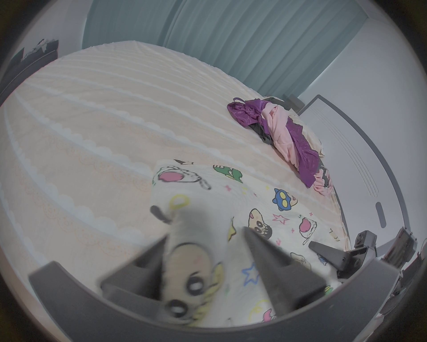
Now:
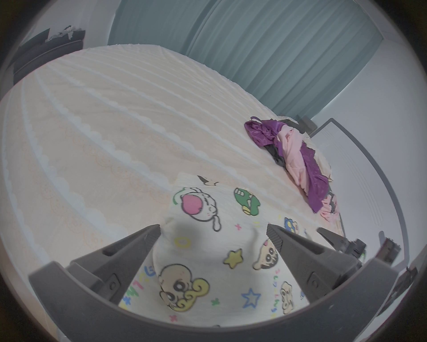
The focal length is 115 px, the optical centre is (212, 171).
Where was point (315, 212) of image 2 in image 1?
[308, 186]
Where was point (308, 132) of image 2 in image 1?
[295, 110]
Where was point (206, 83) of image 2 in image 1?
[185, 70]
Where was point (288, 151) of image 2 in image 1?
[274, 128]
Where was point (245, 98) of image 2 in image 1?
[227, 82]
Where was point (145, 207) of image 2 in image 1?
[129, 196]
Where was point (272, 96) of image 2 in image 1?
[256, 77]
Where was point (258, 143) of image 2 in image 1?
[242, 123]
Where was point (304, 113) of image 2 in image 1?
[290, 92]
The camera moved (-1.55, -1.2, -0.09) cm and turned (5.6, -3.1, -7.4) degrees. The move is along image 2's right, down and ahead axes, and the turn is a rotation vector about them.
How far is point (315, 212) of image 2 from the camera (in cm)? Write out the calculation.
In image 1: (308, 186)
Lens distortion: too large to triangulate
Estimated depth ≈ 31.6 cm
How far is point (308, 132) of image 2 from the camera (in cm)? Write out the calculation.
In image 1: (295, 110)
Lens distortion: too large to triangulate
Estimated depth ≈ 110.4 cm
